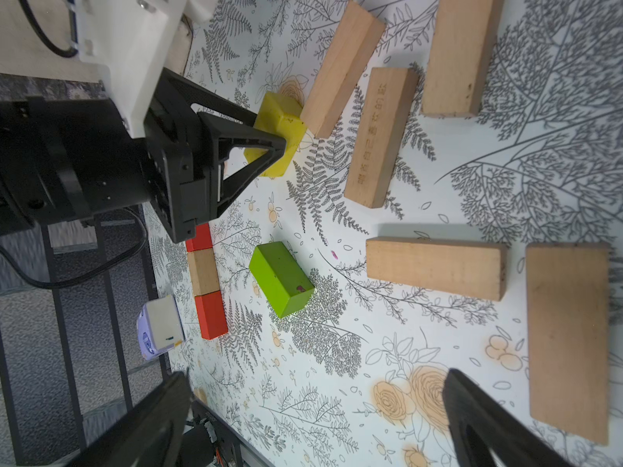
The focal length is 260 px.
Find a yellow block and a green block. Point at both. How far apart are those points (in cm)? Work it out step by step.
Yellow block: pixel (278, 120), depth ≈ 20.7 cm
Green block: pixel (284, 283), depth ≈ 22.9 cm
Gap across the image ≈ 12.4 cm
Depth gap = 22.9 − 20.7 = 2.2 cm
Total distance = √(gap across the image² + depth gap²) = √(12.4² + 2.2²) = 12.6 cm
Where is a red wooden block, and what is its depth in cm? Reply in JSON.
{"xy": [206, 242], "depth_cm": 38.8}
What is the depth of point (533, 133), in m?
0.12
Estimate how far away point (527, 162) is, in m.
0.12
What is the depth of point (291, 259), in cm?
25.5
